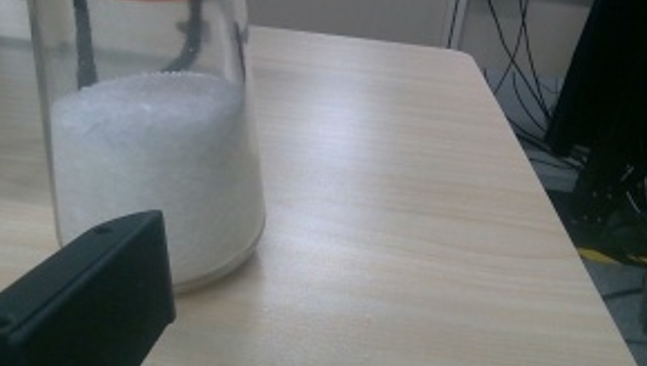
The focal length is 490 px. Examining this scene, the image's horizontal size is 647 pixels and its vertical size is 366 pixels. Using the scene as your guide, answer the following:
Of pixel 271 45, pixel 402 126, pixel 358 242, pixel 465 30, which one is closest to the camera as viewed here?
pixel 358 242

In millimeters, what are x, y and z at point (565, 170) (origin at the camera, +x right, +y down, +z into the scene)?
(838, -43, 1623)

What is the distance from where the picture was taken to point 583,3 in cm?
142.2

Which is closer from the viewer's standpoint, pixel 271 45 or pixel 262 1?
pixel 271 45

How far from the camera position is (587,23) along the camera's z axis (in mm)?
1237

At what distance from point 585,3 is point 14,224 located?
161.7 cm

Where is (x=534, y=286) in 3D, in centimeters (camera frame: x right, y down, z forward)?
(9.0, 4.4, 20.0)

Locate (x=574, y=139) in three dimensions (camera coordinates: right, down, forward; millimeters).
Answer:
(710, -123, 1325)

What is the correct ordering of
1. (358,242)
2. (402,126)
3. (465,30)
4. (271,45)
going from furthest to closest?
(465,30) > (271,45) > (402,126) > (358,242)

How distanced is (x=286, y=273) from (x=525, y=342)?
0.317 ft

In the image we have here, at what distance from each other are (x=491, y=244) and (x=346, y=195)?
7.7cm

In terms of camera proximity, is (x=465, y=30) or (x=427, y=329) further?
(x=465, y=30)

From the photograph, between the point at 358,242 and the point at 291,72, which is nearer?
the point at 358,242

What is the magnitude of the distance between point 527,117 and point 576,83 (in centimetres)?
35.1

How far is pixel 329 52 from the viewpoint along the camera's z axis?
463 millimetres

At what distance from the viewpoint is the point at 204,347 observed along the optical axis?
0.551 feet

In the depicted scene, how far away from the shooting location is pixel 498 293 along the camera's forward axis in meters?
0.196

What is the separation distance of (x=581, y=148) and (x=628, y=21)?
356 millimetres

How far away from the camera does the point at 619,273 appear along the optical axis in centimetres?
130.9

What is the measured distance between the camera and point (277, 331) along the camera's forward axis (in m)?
0.175

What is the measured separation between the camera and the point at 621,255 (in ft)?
4.458

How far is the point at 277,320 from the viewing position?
0.589ft

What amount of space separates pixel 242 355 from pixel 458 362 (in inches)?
2.95
